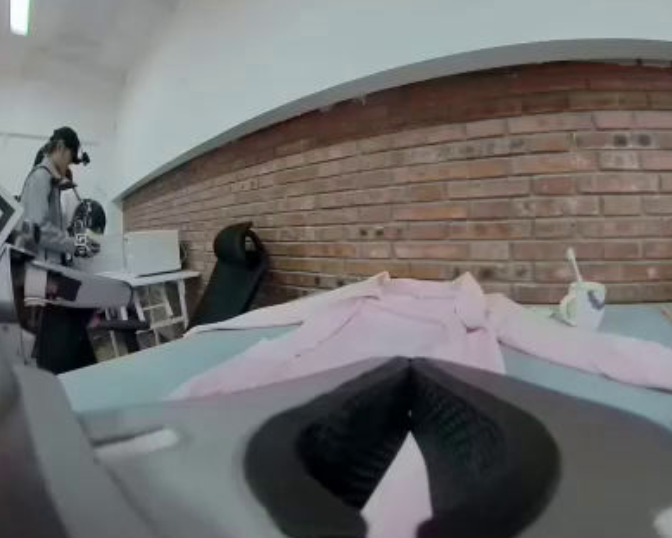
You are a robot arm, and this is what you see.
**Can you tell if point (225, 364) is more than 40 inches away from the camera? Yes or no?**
no

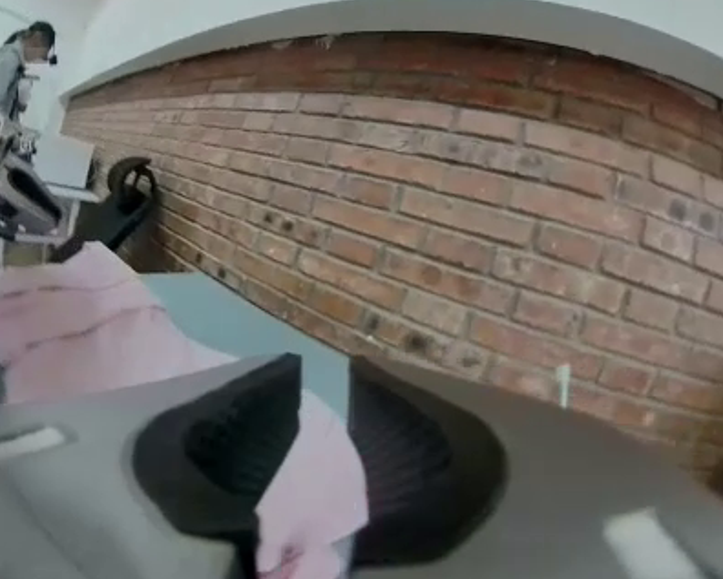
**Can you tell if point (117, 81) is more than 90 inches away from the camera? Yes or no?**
no

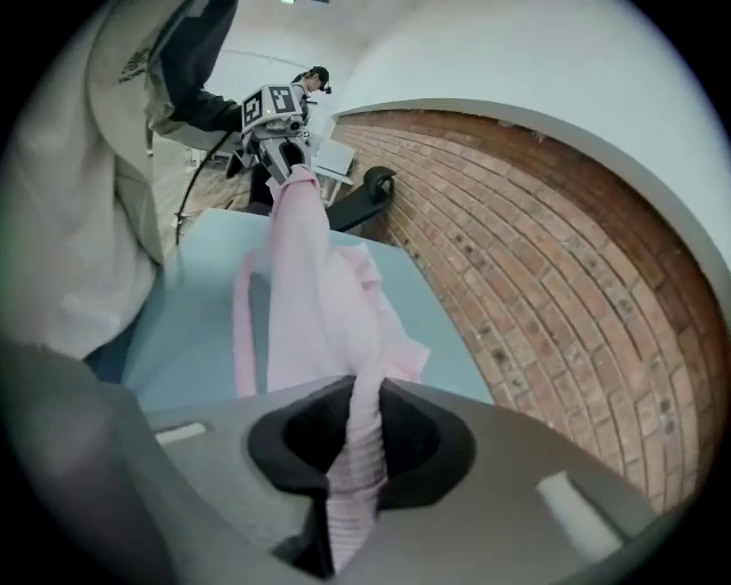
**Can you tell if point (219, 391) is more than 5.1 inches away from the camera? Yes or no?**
yes

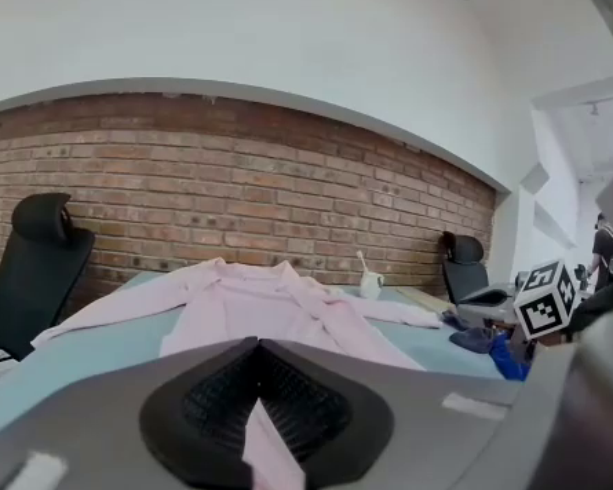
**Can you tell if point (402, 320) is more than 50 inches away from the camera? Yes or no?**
no

